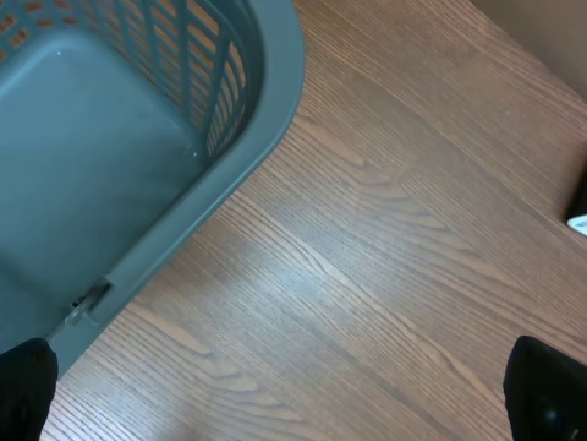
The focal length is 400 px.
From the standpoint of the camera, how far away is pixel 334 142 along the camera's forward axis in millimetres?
481

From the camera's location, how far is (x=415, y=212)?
0.494m

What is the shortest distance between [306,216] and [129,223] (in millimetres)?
201

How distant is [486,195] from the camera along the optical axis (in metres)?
0.512

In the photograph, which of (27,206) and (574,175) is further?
(574,175)

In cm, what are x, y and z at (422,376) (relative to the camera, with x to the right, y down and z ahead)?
(15.3, 18.6, 48.3)

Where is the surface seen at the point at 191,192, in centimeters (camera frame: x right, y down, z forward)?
(-4.5, -1.2, 17.1)

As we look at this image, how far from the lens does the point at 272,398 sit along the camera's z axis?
17.73 inches

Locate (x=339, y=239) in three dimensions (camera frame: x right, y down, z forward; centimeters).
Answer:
(5.3, 2.2, 47.5)

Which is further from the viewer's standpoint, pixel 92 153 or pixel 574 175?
pixel 574 175

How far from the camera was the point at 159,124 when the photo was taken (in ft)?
1.445

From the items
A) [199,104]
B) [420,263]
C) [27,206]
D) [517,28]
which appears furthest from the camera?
[517,28]

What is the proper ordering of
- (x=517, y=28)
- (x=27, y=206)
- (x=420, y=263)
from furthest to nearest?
(x=517, y=28) > (x=420, y=263) > (x=27, y=206)

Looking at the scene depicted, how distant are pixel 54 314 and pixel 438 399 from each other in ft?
1.481

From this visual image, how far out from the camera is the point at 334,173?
47.9 cm

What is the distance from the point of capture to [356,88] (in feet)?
1.607

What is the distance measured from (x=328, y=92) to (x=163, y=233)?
366mm

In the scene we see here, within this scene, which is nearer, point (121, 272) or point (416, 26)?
point (121, 272)

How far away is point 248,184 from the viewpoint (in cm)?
46.0

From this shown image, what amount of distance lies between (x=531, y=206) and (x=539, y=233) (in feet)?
0.117

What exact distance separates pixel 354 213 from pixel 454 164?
0.144 m

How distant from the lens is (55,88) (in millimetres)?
421

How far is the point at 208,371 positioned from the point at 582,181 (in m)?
0.528
